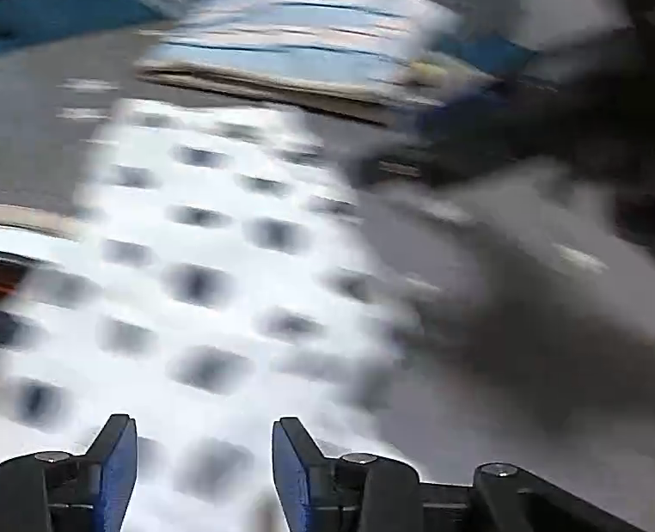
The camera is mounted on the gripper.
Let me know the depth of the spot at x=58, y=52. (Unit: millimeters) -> Roughly 491mm.
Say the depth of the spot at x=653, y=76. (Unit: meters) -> Roughly 0.196m.
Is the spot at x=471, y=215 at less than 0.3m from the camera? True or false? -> False.
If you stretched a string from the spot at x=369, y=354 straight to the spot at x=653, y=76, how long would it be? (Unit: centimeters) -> Roughly 16.8cm.
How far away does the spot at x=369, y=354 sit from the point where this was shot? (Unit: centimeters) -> Roughly 28.6cm.
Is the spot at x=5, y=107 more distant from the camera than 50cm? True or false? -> False.
